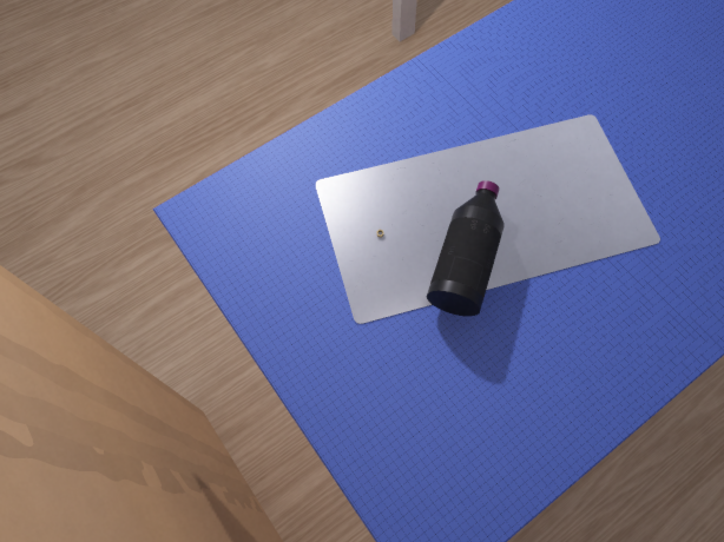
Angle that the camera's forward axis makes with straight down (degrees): 24
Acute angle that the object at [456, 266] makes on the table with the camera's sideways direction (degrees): 71
